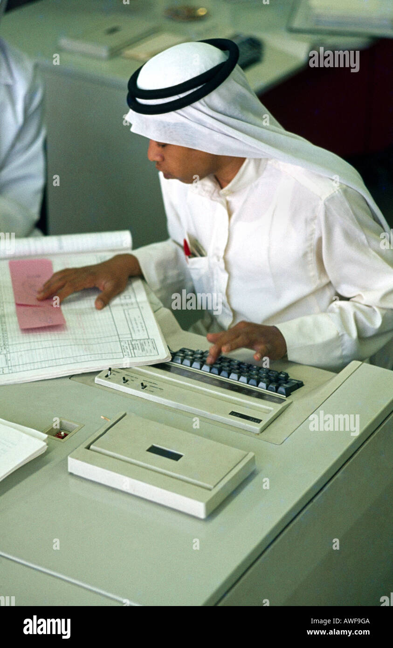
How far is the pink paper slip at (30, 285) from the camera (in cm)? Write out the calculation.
Opposite edges: (31, 259), (42, 330)
Real span ≈ 14.6 cm
Apparent span = √((42 - 31)² + (330 - 259)²) = 72 px
Focal length ≈ 760 px
Depth = focal length · real span / apparent span = 760 · 14.6 / 72 = 154.1 cm
